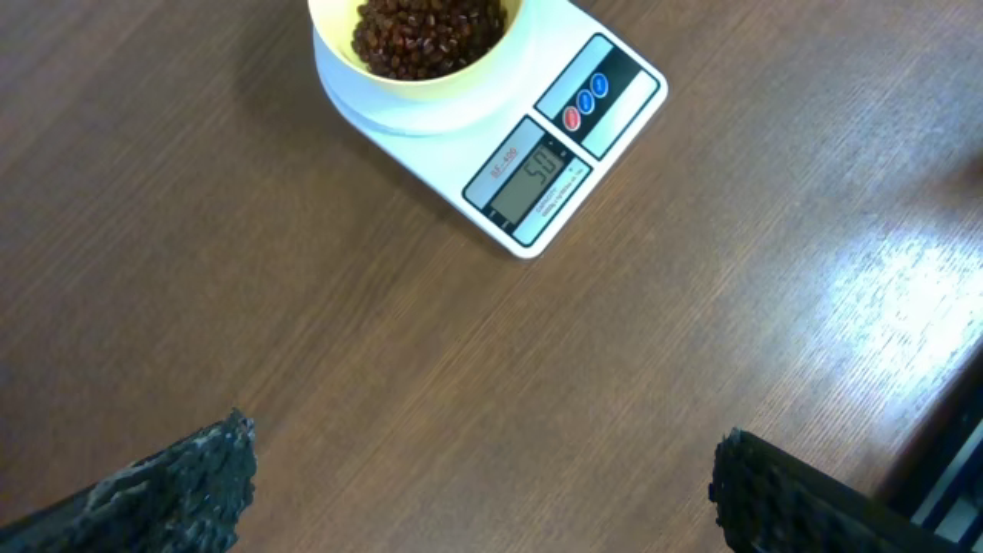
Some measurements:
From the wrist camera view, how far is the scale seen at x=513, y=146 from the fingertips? About 25.1 centimeters
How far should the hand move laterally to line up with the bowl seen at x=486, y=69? Left by 0.3 centimeters
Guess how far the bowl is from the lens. About 28.0 centimeters
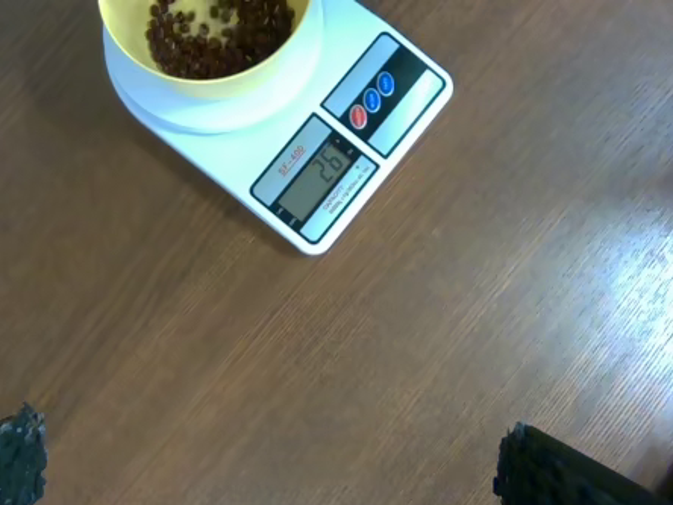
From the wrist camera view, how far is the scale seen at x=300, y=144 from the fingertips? About 25.1 centimeters
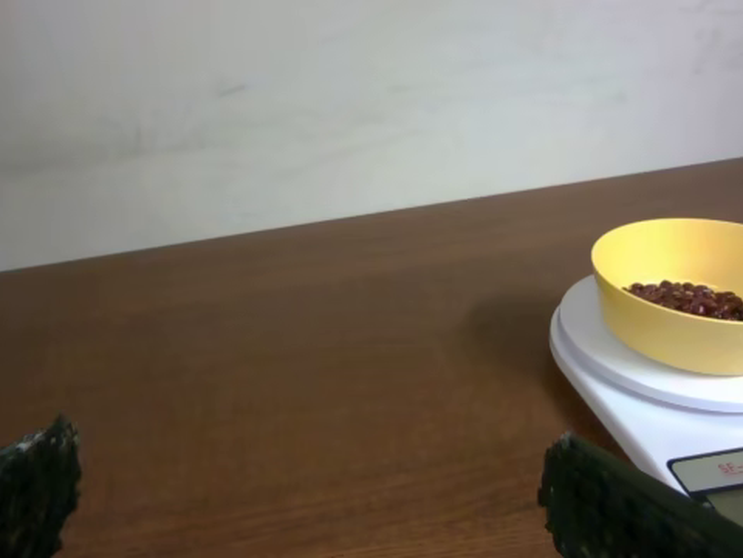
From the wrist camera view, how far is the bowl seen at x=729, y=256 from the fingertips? About 35.4 centimeters
